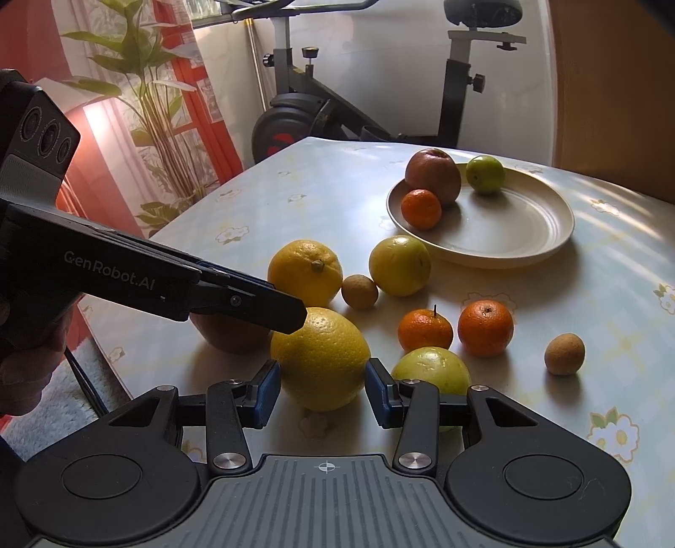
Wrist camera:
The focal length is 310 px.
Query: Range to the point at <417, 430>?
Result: Its depth is about 7.0 cm.
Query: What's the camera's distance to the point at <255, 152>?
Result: It's roughly 118.6 cm from the lens.
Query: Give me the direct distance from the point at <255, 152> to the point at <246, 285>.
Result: I'd say 123.3 cm.
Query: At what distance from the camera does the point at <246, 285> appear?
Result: Close to 13.1 cm.
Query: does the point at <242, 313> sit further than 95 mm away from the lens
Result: Yes.
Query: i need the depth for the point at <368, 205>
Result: Approximately 36.2 cm.
